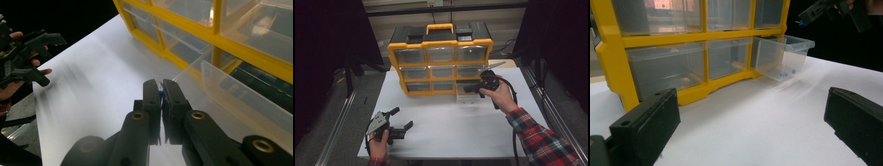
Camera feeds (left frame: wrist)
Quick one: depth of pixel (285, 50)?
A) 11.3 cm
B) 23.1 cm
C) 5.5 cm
A) 11.3 cm

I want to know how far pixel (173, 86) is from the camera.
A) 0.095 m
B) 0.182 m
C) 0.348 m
A) 0.095 m

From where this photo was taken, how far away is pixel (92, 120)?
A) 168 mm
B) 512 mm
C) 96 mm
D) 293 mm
D) 293 mm

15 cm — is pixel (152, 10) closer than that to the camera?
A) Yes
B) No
B) No

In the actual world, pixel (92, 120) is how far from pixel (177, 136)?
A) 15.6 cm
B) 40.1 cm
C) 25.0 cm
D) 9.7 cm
C) 25.0 cm

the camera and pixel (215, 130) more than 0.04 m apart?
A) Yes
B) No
A) Yes

